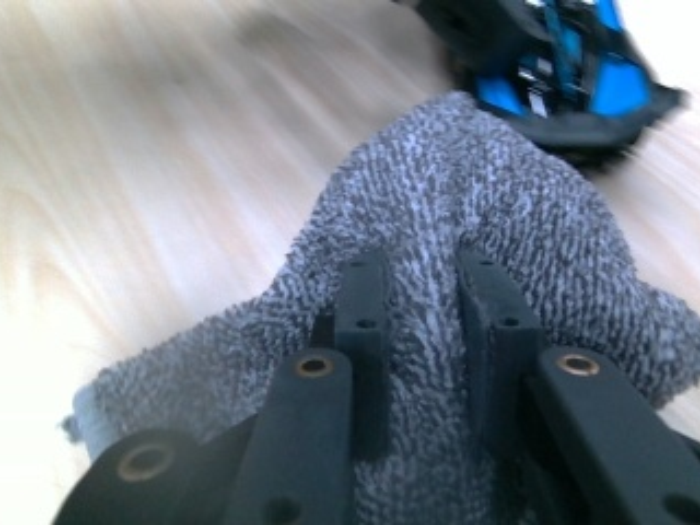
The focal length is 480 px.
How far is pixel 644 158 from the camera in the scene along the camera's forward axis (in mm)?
168

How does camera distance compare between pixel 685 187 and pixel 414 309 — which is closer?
pixel 414 309

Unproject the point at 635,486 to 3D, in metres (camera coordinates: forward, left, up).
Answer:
(0.044, -0.028, -0.022)

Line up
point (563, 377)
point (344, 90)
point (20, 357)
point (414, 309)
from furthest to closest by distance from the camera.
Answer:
point (344, 90) > point (20, 357) > point (414, 309) > point (563, 377)

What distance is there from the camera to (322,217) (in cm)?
11.2

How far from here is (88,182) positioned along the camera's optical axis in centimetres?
19.4

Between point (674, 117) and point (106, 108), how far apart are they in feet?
0.777

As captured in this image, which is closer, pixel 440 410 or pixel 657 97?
pixel 440 410

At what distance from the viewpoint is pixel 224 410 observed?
91mm

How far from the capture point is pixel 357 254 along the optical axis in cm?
9.9

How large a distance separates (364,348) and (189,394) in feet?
0.133

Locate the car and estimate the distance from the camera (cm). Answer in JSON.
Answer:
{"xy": [558, 66], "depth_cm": 15.3}

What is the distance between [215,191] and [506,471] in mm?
146

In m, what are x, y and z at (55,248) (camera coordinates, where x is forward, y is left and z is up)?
(0.180, 0.108, 0.005)

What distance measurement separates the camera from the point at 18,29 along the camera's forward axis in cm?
25.5

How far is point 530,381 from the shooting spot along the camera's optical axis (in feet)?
0.220

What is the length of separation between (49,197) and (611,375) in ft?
0.673

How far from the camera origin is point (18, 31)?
254mm
